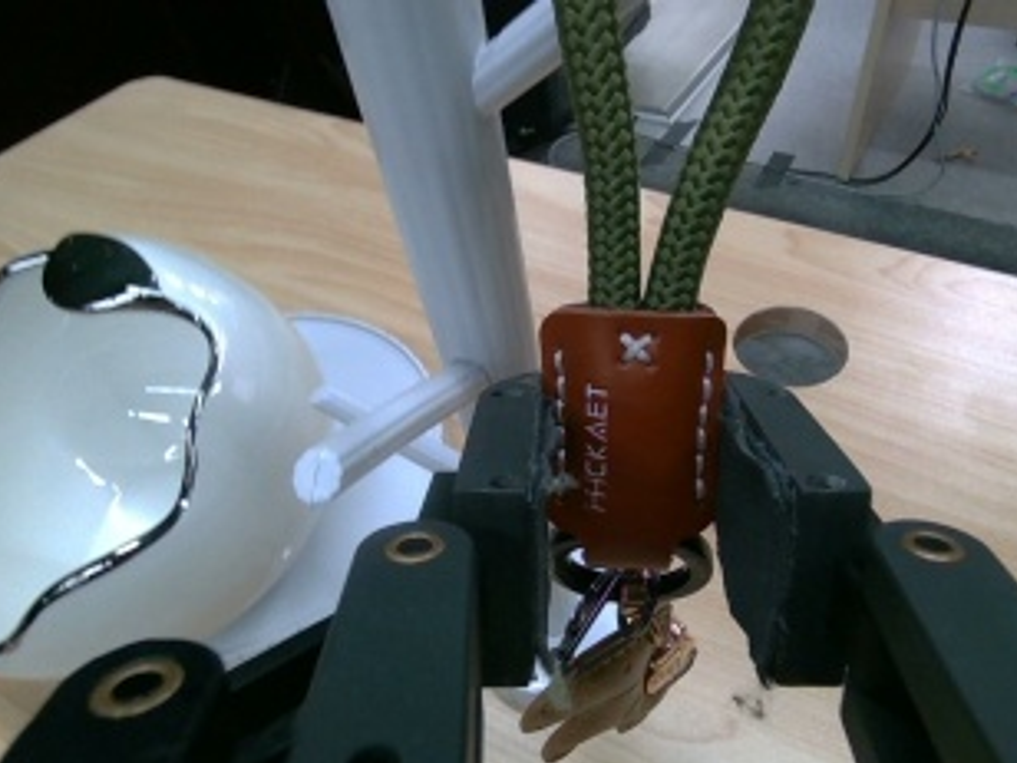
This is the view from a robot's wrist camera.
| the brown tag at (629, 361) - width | 0.019 m |
